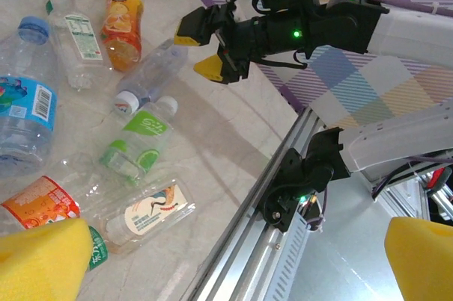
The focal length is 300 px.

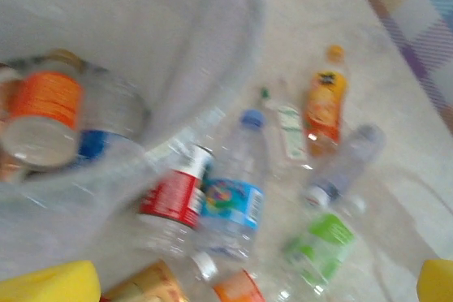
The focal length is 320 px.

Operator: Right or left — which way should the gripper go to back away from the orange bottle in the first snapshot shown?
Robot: right
